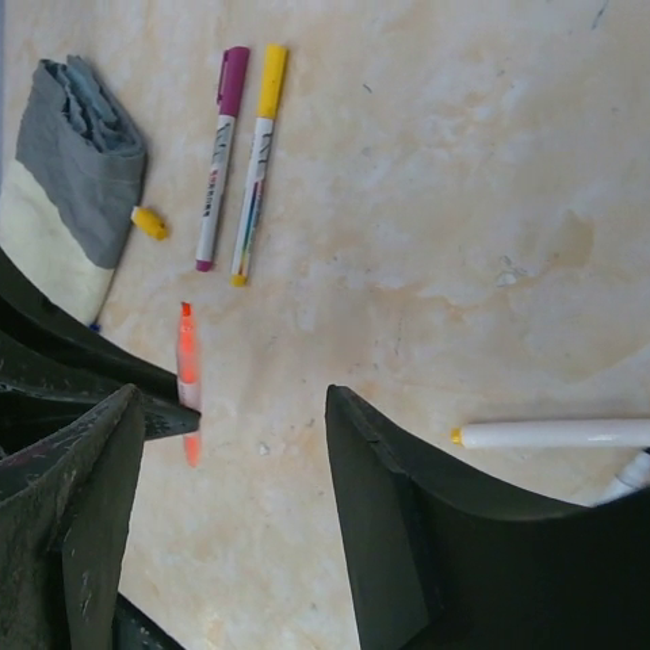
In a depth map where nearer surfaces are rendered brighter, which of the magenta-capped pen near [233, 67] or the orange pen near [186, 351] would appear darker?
The magenta-capped pen

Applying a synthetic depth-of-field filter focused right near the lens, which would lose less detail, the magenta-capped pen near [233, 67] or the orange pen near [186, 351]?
The orange pen

